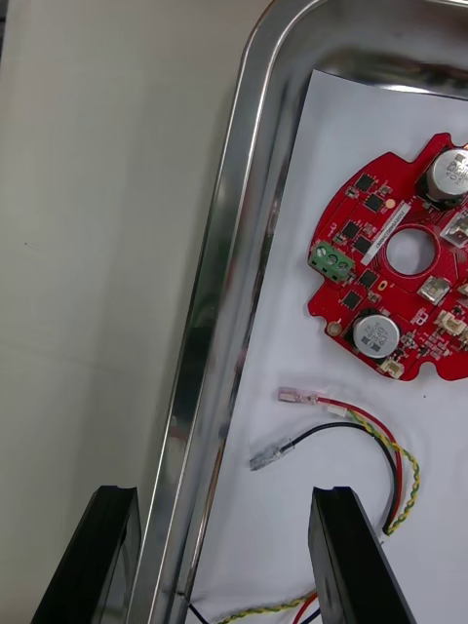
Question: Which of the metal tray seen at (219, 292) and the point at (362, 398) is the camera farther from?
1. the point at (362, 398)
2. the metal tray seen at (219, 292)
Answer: 1

